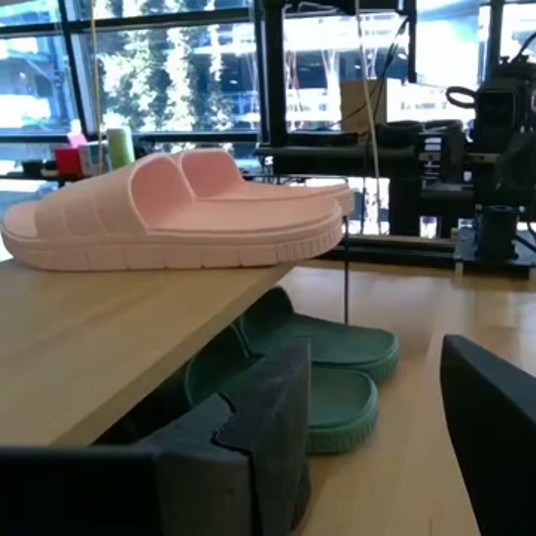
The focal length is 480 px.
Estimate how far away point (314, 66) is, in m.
2.396
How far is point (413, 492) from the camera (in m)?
0.309
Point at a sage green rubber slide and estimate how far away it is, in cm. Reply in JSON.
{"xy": [358, 349], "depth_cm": 44.8}
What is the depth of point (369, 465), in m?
0.333
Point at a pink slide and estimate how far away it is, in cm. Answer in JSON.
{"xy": [127, 221], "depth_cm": 29.0}
